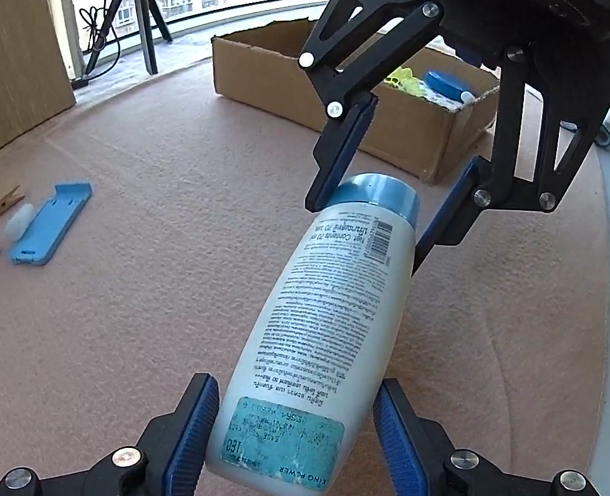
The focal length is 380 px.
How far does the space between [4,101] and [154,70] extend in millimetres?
206

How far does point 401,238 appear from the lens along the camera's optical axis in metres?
0.15

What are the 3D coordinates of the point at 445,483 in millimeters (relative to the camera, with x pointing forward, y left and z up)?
(67, -31, -50)

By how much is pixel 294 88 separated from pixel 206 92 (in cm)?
13.2

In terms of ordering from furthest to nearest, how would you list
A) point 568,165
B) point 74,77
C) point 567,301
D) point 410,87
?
1. point 74,77
2. point 410,87
3. point 567,301
4. point 568,165

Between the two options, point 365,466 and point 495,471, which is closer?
point 495,471

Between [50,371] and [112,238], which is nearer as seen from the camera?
[50,371]

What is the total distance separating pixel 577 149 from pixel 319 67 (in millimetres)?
117

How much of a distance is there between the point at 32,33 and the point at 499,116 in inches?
18.62

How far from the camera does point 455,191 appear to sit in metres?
0.15

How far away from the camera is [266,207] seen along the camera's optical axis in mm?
250

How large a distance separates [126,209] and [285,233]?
0.373 ft

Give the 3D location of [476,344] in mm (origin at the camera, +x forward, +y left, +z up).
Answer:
(182, -90, -49)

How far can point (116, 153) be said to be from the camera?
30.1 centimetres

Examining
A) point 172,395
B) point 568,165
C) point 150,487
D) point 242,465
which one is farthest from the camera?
point 172,395

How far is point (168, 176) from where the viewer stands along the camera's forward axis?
27.3 centimetres

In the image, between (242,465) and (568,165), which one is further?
(568,165)

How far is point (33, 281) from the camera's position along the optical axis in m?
0.20

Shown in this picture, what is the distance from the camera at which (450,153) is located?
0.27m

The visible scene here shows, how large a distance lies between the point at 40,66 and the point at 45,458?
0.42 meters

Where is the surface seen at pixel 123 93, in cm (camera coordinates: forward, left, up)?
(40.2, 21.7, 19.2)

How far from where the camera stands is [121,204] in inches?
9.81

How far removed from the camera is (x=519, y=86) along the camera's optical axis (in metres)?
0.12
